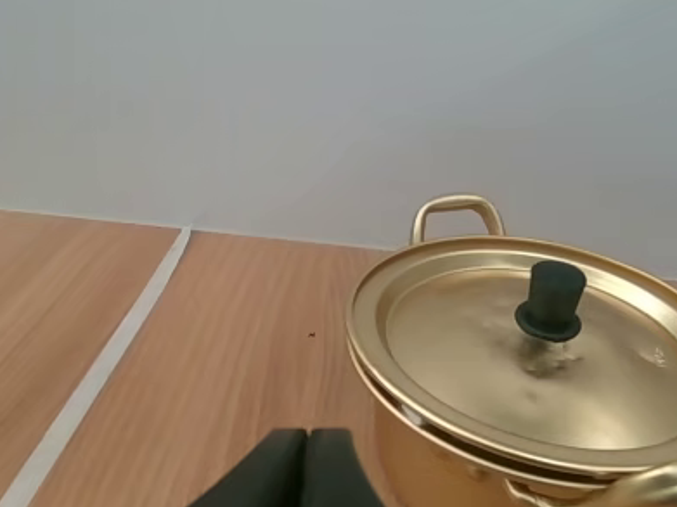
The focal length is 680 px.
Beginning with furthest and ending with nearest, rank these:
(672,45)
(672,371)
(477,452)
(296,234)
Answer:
1. (296,234)
2. (672,45)
3. (672,371)
4. (477,452)

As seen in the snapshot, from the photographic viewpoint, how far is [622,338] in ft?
0.917

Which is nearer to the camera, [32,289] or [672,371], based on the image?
[672,371]

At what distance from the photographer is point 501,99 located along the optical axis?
1.426 ft

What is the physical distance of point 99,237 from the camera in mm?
484

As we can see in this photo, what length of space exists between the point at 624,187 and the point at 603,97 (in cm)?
6.7

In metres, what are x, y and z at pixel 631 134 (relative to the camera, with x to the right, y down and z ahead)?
(0.193, -0.079, 0.435)

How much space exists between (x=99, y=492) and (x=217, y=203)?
0.820ft

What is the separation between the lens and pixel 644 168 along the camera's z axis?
44.5 centimetres

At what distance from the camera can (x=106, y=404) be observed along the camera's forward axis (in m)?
0.334

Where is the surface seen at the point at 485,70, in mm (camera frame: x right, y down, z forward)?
(93, -116, 427)

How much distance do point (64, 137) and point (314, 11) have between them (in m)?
0.196

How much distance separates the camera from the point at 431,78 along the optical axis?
43.3 cm

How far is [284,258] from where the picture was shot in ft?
1.559

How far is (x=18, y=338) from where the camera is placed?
14.84 inches

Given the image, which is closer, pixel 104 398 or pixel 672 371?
pixel 672 371

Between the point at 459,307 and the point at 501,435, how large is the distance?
0.269 feet

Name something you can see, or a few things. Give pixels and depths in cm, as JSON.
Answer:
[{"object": "pot", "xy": [509, 490], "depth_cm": 22.1}, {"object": "lid", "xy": [631, 379], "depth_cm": 25.4}]
